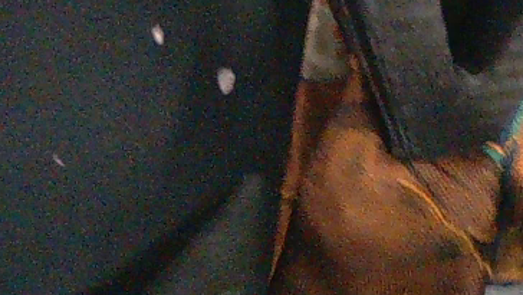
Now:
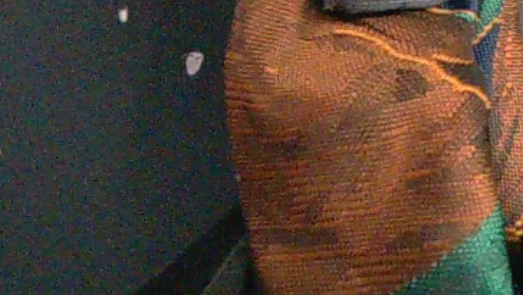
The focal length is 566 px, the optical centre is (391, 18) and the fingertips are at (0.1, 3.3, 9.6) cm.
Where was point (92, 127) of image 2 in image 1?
[141, 140]
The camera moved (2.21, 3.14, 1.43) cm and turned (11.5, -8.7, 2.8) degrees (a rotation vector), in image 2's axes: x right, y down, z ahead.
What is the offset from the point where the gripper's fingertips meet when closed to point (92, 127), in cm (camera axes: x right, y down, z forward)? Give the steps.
In image 1: (141, 140)
Lens distortion: small
Corrected for the turn = (141, 140) rotated by (-11.5, 8.7, -2.8) degrees = (234, 266)
Parallax in x = 234 − 92 = 142 px
Pixels from centre = 234 − 391 = -157 px
Depth = (focal length × move right − pixels from centre × move ahead) ÷ parallax = (566 × 2.21 − (-157) × 1.43) ÷ 142 = (1250.86 − (-224.51)) ÷ 142 = 1475.37 ÷ 142 = 10.4 cm
Right of the camera = (x − centre x) × depth ÷ focal length = (92 − 391) × 10.4 ÷ 566 = -5.5 cm
Down from the camera = (y − centre y) × depth ÷ focal length = (127 − 18) × 10.4 ÷ 566 = 2.0 cm
From the fingertips = (right, down, depth) − fingertips = (-5.5, 2.0, 10.4) − (0.1, 3.3, 9.6) = (-5.6, -1.3, 0.8) cm
Would the fingertips close on that exact spot? no
